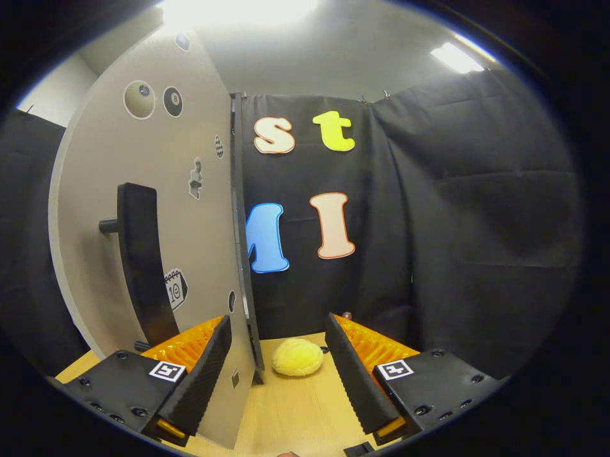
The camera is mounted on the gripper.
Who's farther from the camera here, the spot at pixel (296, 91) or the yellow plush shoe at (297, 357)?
the spot at pixel (296, 91)
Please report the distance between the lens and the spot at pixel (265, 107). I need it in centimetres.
approx. 80.2 cm
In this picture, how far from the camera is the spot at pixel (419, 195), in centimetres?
approx. 73.5 cm
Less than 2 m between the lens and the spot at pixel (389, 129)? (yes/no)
yes
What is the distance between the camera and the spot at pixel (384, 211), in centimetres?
approx. 80.8 cm
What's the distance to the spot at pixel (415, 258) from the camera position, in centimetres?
approx. 74.8 cm
